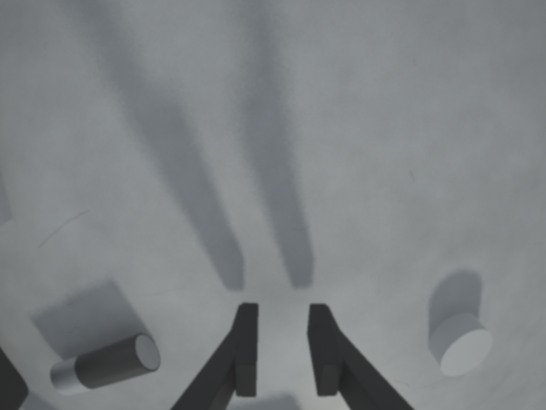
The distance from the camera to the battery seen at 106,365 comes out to 146 mm.
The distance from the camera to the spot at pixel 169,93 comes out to 128 mm.
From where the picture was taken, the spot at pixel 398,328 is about 169 mm away.
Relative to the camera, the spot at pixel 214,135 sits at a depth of 134 mm.
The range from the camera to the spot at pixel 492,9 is 120 mm.
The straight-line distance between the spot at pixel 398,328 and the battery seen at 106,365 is 152 mm.
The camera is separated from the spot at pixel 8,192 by 136 mm.
